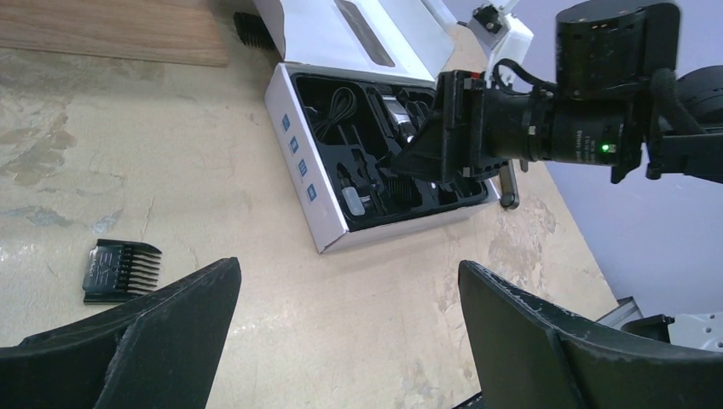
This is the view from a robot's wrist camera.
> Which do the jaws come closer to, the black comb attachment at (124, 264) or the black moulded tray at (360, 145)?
the black comb attachment
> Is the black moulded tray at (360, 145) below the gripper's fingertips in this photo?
no
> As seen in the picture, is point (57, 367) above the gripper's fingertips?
no
